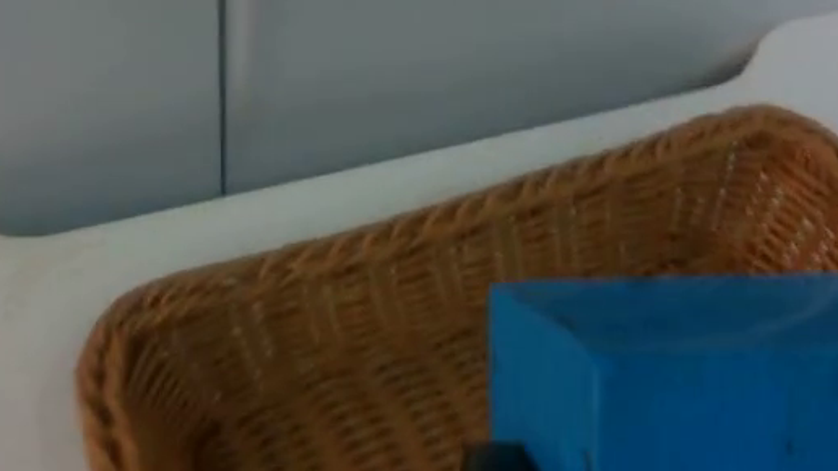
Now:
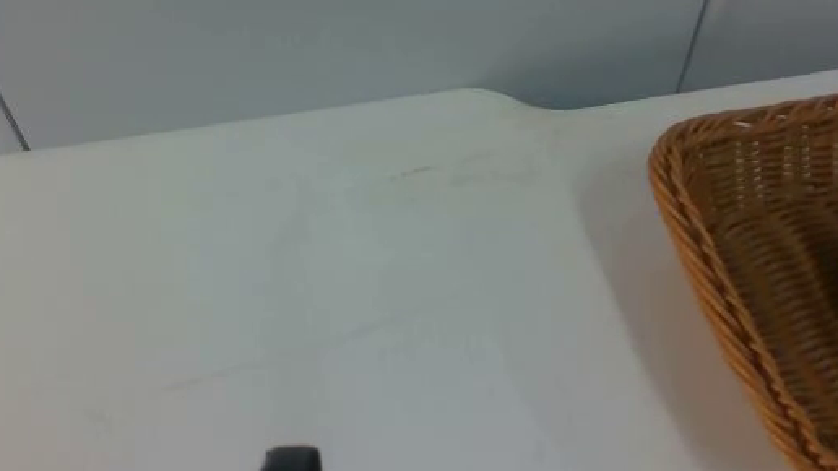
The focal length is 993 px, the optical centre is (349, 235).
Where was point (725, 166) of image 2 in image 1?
[219, 341]
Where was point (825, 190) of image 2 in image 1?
[375, 350]
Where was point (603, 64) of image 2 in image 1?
[98, 162]
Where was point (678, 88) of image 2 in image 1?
[222, 182]
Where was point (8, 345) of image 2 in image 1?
out of view
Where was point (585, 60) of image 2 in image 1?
[68, 160]
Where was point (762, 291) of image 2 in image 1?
out of view
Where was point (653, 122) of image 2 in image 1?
[158, 252]
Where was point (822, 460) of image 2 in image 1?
out of view
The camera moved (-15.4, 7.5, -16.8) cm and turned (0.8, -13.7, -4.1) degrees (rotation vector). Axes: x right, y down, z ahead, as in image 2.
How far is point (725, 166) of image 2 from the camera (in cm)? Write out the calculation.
Same point in image 1: (219, 341)
Lens distortion: small
Corrected for the turn = (219, 341) rotated by (-0.8, 13.7, 4.1) degrees = (450, 354)
Parallax in x = 450 − 725 = -275 px
Pixels from centre = 450 − 349 = 101 px
Depth = (focal length × move right − pixels from centre × move ahead) ÷ parallax = (993 × (-15.4) − 101 × (-16.8)) ÷ (-275) = (-15292.2 − (-1696.8)) ÷ (-275) = -13595.4 ÷ (-275) = 49.4 cm
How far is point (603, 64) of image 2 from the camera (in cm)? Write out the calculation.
Same point in image 1: (98, 162)
Lens distortion: small
Corrected for the turn = (98, 162) rotated by (-0.8, 13.7, 4.1) degrees = (346, 169)
Parallax in x = 346 − 603 = -257 px
Pixels from centre = 346 − 349 = -3 px
Depth = (focal length × move right − pixels from centre × move ahead) ÷ parallax = (993 × (-15.4) − (-3) × (-16.8)) ÷ (-257) = (-15292.2 − 50.4) ÷ (-257) = -15342.6 ÷ (-257) = 59.7 cm
